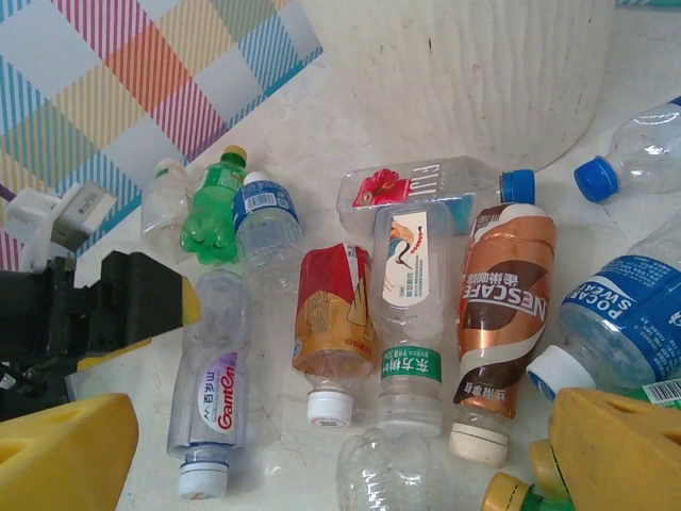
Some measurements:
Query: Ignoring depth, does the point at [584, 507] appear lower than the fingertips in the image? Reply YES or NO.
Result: YES
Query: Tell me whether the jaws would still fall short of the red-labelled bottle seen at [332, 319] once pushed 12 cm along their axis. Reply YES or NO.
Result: YES
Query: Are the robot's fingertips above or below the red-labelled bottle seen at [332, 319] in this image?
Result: below
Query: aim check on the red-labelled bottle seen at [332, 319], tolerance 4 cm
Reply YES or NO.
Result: NO
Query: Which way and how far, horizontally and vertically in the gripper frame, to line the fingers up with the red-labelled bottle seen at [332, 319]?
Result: left 0.4 cm, down 9.6 cm
